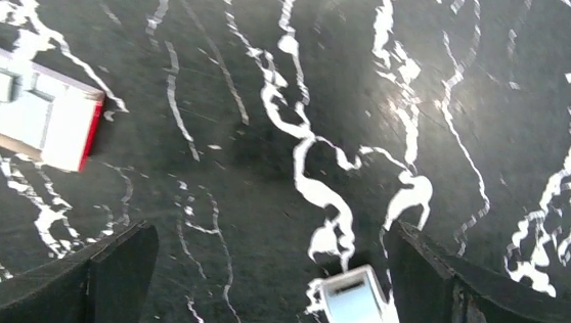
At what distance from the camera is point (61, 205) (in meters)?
0.222

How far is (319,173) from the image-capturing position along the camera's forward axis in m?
0.212

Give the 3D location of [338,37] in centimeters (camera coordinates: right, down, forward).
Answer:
(2.2, -5.3, 19.0)

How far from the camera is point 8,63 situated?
0.191 meters

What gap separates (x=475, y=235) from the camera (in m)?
0.221

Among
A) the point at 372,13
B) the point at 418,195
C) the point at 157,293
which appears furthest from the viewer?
the point at 157,293

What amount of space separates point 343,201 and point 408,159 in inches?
1.46

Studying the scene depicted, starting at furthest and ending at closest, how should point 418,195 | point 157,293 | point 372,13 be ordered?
point 157,293 > point 418,195 > point 372,13

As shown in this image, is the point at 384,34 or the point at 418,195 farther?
the point at 418,195

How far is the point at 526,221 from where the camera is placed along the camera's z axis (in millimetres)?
218

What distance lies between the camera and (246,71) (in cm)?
19.6

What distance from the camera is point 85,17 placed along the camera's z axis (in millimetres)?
191

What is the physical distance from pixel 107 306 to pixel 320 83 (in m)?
0.127

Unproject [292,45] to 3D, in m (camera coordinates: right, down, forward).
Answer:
(0.003, -0.050, 0.192)

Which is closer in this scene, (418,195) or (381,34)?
(381,34)

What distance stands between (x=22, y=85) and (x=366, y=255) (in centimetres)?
17.8

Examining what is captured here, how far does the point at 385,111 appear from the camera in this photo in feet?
0.659

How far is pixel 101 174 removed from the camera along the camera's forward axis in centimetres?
21.5

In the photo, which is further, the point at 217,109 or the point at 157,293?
the point at 157,293

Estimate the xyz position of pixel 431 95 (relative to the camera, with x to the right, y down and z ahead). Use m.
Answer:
(0.065, -0.029, 0.198)

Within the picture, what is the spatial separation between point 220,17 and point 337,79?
56 millimetres

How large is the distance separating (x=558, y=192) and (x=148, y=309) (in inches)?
8.68

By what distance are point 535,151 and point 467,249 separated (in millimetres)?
59
